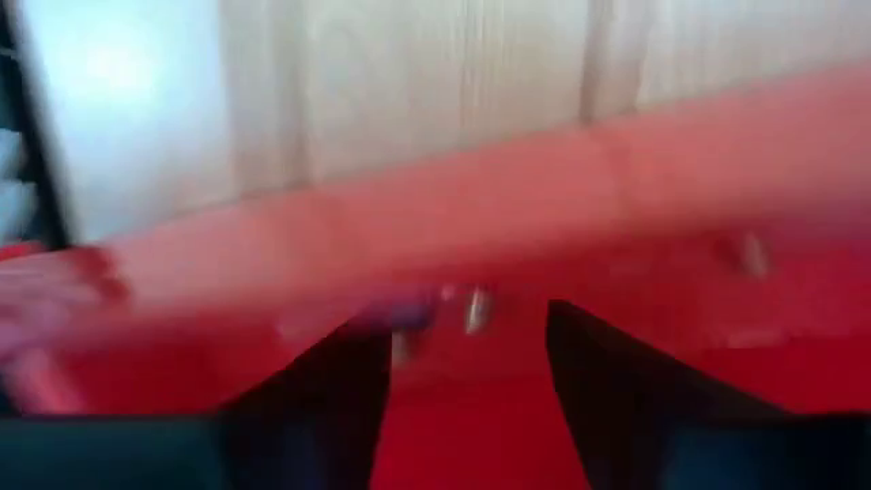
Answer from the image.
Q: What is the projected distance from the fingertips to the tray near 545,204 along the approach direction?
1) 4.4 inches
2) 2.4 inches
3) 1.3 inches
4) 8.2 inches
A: 3
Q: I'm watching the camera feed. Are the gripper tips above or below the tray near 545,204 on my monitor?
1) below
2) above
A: 1
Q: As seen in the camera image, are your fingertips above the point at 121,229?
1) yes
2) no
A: 2
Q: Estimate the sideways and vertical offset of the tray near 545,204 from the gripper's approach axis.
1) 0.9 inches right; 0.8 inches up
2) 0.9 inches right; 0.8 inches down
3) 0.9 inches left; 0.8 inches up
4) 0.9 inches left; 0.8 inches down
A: 1
